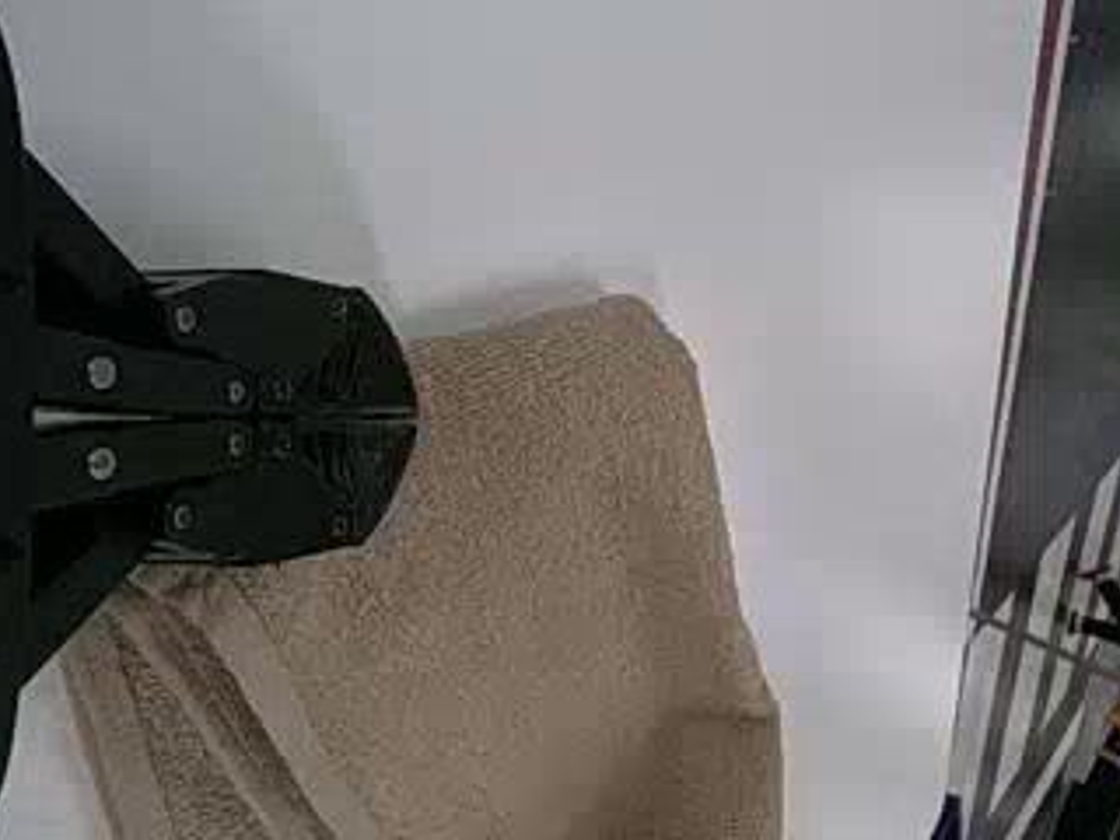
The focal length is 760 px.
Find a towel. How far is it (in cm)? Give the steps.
Pixel: (481, 677)
Opposite edges: (75, 708), (731, 559)
Apparent span = sqrt((731 - 75)**2 + (708 - 559)**2) = 673 px
True span ~ 18.6 cm
Depth = focal length * true span / apparent span = 760 * 18.6 / 673 = 21.0 cm
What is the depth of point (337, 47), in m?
0.172
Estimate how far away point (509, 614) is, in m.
0.234
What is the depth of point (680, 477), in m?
0.254
